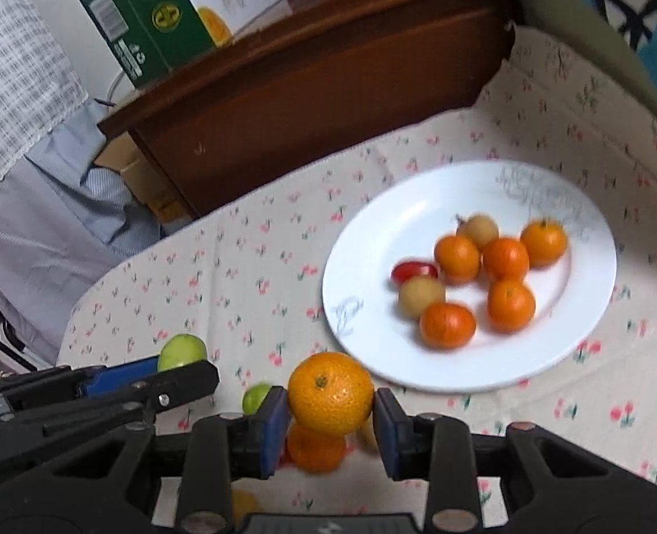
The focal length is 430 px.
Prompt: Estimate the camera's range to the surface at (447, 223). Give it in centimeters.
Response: 31.6 cm

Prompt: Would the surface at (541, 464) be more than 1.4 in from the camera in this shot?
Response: Yes

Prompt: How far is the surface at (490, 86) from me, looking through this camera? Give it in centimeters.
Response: 39.1 cm

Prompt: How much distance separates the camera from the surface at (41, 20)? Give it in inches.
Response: 22.8 in

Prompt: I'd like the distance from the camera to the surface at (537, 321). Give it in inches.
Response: 8.9 in

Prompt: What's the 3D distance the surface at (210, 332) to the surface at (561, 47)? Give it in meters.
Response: 0.383 m

